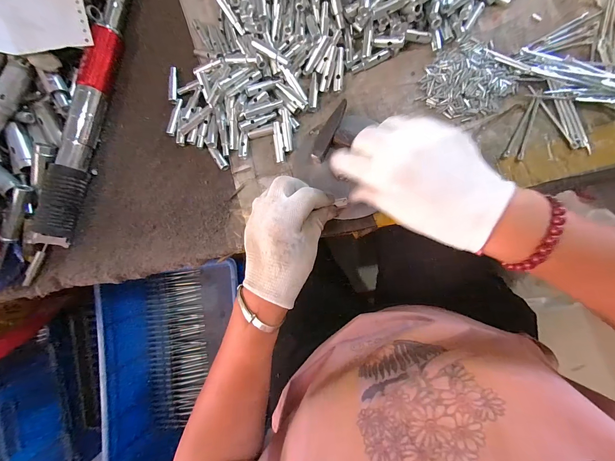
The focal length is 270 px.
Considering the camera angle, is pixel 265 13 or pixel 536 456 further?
pixel 265 13

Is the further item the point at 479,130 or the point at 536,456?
the point at 479,130

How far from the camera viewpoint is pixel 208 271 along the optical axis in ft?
2.174

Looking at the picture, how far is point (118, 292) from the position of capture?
21.98 inches

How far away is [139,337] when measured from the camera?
597 mm

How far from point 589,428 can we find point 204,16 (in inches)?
22.67

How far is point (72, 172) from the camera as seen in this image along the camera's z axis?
1.197 feet

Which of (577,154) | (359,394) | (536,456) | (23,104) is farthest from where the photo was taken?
(23,104)

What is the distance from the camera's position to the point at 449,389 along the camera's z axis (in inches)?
8.94

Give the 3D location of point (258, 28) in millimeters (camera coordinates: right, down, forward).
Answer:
(-60, -249, 333)

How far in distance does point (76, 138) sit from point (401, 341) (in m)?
0.485

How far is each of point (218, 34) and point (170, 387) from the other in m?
0.727

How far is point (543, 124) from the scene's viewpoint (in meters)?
0.309

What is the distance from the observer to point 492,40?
32.3 cm

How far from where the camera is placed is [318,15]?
1.081ft

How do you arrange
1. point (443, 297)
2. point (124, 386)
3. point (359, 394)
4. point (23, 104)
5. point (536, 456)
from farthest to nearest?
point (124, 386)
point (443, 297)
point (23, 104)
point (359, 394)
point (536, 456)

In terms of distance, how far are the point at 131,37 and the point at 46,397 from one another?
0.809 m

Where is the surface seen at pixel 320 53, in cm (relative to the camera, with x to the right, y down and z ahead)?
(1.6, -22.2, 33.9)

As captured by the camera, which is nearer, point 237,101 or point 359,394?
point 359,394

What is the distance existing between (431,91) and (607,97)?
18.4 centimetres

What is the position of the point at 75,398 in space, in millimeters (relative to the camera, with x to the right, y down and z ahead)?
(-603, 436, 701)

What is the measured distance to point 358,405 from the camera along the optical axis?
0.244m

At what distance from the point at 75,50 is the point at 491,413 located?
1.955ft
